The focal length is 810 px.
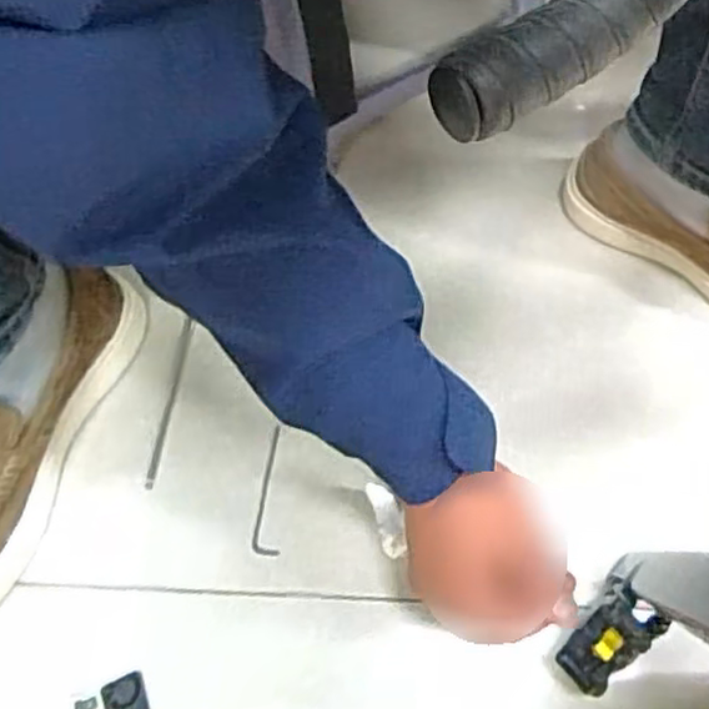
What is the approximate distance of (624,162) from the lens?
610mm

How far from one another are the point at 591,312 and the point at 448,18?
1.106 ft

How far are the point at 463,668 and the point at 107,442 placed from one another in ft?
1.03

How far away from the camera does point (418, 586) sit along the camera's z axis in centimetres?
52.9

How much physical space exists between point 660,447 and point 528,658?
0.18 metres

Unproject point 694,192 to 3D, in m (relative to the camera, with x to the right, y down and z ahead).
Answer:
(0.262, -0.123, 0.581)

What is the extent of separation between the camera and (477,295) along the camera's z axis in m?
0.68

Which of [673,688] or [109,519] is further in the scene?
[109,519]

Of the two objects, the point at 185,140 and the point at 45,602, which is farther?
the point at 45,602

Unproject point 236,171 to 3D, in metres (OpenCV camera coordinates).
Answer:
(-0.052, -0.086, 0.380)

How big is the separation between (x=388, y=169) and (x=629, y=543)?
356 mm

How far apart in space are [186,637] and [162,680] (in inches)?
1.16

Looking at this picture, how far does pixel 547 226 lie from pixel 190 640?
1.386 ft

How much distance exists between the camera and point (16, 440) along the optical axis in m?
0.60

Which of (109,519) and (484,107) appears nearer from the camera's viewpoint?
(484,107)

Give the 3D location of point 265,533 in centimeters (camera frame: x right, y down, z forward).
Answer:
(-5.7, 12.2, 64.9)

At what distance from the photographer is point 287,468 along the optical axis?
0.66 meters

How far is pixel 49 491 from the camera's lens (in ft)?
2.18

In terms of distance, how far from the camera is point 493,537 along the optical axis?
20.20 inches

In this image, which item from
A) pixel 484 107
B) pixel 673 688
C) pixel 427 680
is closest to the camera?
pixel 484 107

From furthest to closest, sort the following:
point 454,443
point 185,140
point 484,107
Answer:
point 454,443 > point 185,140 > point 484,107

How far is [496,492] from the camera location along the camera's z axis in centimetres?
52.0

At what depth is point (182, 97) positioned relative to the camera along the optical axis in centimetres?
35.2
